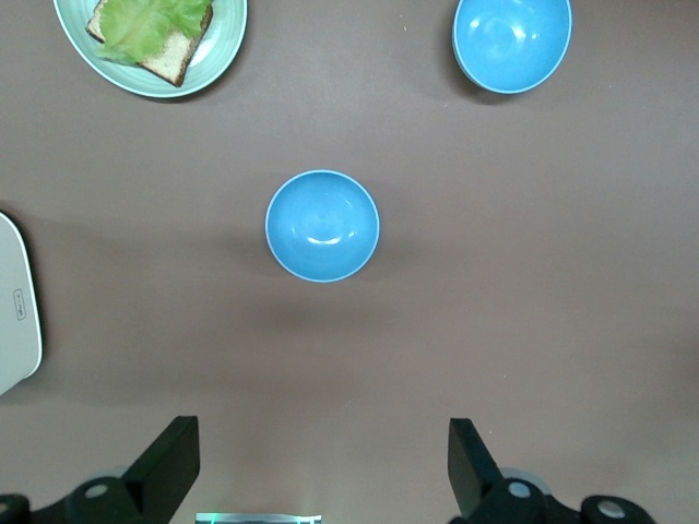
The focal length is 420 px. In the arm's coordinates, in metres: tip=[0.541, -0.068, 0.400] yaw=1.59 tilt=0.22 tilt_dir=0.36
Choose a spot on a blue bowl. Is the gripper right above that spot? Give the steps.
Blue bowl: at (321, 224)
Where the gripper would land: (321, 228)
Gap right in the image ~ 0.001 m
Gap up in the image ~ 0.005 m
Image right, in the arm's axes = (cos(yaw), sin(yaw)) = (cos(1.59), sin(1.59)) = (-0.019, 1.000)
Image up, in the arm's axes = (-sin(yaw), cos(yaw)) = (-1.000, -0.019)
Move = gap right * image right + gap up * image up = 0.001 * (-0.019, 1.000) + 0.005 * (-1.000, -0.019) = (-0.005, 0.001) m
Target = tip + move = (0.541, -0.068) + (-0.005, 0.001) = (0.536, -0.067) m
Distance to move = sqrt((-0.005)**2 + 0.001**2) = 0.005 m
Lined up (within 0.02 m)? 0.005 < 0.02, so yes
